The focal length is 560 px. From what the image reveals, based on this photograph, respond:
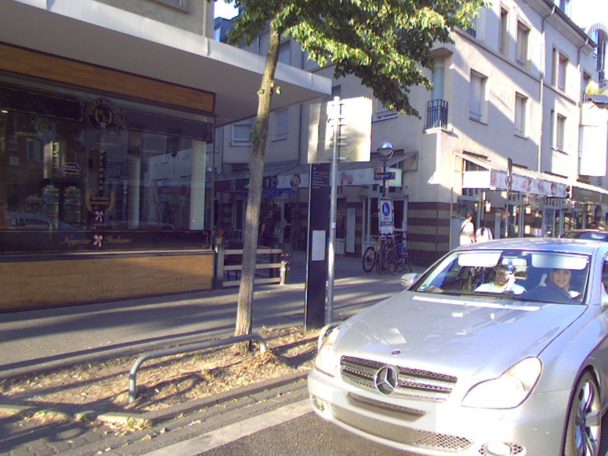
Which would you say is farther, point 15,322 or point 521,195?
point 521,195

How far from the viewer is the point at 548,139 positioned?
2432cm

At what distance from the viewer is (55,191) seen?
56.5ft

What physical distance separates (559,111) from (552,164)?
2.47 meters

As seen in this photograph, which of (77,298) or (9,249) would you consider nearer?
(9,249)

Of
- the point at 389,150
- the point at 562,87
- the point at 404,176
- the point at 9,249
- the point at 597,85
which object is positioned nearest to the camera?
the point at 9,249

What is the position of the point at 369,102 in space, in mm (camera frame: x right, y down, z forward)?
(780, -1442, 6644)

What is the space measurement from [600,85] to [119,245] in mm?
27511

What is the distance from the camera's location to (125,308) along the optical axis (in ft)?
27.8

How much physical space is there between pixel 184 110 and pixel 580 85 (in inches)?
938

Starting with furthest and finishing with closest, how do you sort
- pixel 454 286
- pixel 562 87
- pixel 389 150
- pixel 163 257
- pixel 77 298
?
pixel 562 87 > pixel 389 150 > pixel 163 257 > pixel 77 298 > pixel 454 286

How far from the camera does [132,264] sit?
930 centimetres

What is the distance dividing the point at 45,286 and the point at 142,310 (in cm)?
145

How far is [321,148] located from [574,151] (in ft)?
78.3

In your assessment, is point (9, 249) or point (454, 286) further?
point (9, 249)

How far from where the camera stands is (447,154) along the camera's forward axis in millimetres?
17466

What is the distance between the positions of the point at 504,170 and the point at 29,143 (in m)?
14.9

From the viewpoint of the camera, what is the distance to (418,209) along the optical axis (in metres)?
18.0

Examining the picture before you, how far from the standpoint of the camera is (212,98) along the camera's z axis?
10.4 meters

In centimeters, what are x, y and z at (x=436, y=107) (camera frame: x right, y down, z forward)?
(437, -381, 1819)

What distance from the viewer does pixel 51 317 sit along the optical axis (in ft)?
24.9

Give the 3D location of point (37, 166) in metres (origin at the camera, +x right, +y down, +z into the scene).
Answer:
(-8.35, -1.88, 17.48)

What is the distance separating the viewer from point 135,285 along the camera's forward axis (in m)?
9.34
